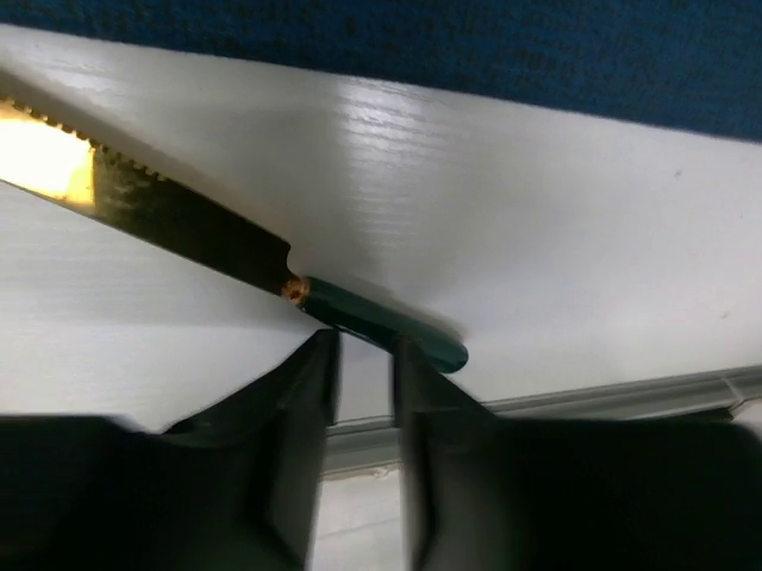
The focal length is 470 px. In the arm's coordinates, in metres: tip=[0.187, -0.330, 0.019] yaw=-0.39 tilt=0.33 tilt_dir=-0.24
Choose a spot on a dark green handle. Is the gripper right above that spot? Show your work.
Dark green handle: at (379, 321)
Where the gripper would land: (361, 339)
Error right in the picture ≈ 0.006 m
Error up in the picture ≈ 0.006 m
Picture right, in the arm's axes = (cos(yaw), sin(yaw)) = (cos(-0.39), sin(-0.39)) = (0.925, -0.380)
Picture up, in the arm's axes = (-sin(yaw), cos(yaw)) = (0.380, 0.925)
Move = error right * picture right + error up * picture up = 0.006 * (0.925, -0.380) + 0.006 * (0.380, 0.925) = (0.008, 0.003) m
Goal = tip + move = (0.187, -0.330) + (0.008, 0.003) = (0.195, -0.327) m
Distance to move = sqrt(0.008^2 + 0.003^2) = 0.009 m
Lined up (within 0.02 m)? 0.009 < 0.02, so yes
